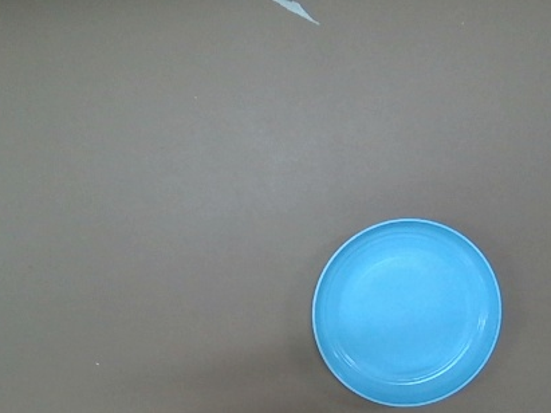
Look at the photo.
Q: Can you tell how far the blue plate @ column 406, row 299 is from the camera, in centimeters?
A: Roughly 55.5 centimeters.
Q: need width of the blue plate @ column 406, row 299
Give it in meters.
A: My estimate is 0.195 meters.
